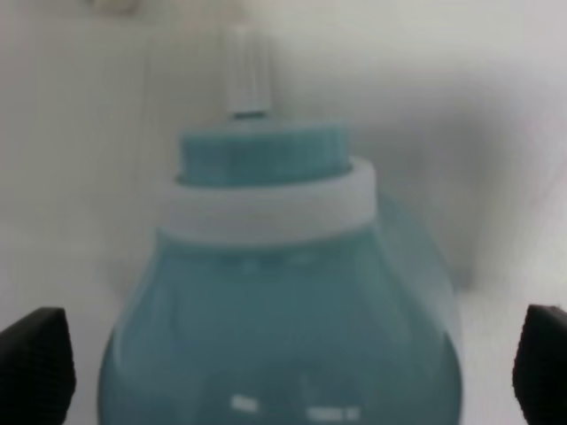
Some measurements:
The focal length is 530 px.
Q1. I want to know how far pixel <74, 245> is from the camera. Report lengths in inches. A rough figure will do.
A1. 6 inches

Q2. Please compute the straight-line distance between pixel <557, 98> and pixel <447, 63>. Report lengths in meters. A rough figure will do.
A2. 0.03 meters

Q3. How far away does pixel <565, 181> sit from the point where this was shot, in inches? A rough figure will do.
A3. 5 inches

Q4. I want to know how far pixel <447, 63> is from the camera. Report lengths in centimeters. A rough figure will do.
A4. 13 centimeters

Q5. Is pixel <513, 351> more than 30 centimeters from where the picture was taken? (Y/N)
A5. N

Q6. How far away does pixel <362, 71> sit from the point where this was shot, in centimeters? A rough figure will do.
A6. 13 centimeters

